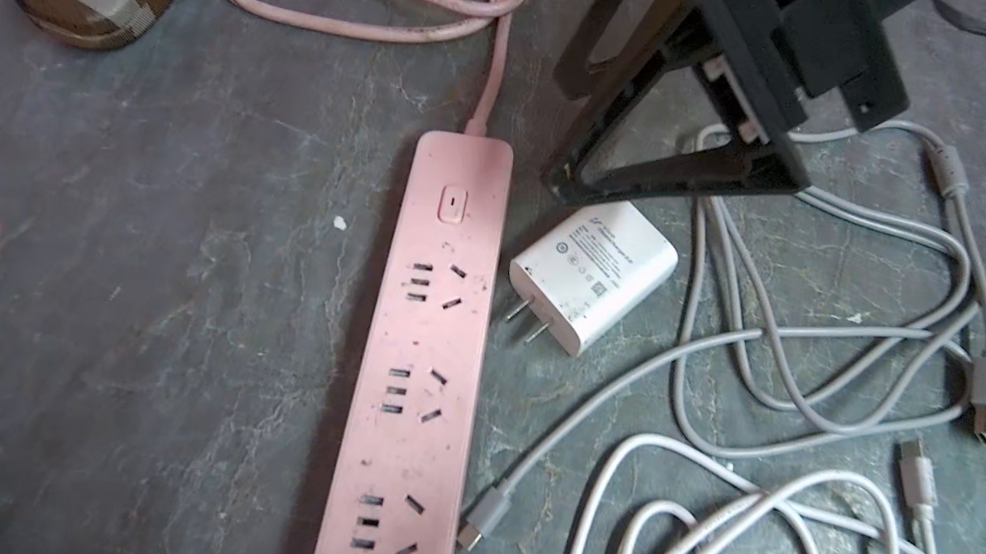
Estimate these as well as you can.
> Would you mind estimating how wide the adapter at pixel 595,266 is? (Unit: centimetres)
Approx. 6.3 cm.
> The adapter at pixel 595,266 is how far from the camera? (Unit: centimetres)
Approx. 23.1 cm.
